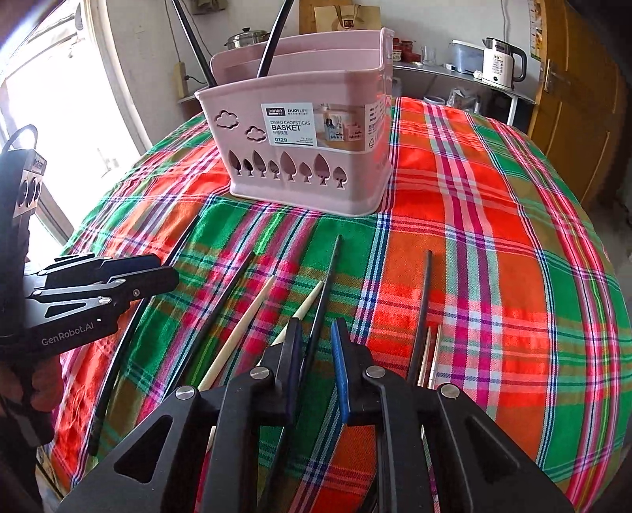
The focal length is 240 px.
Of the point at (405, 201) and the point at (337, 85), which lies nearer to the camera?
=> the point at (337, 85)
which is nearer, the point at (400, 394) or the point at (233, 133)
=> the point at (400, 394)
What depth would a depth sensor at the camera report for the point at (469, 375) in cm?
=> around 10.2cm
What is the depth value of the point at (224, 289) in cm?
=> around 15.6cm
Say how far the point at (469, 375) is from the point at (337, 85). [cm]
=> around 17.6cm
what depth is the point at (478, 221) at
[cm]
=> around 16.3cm
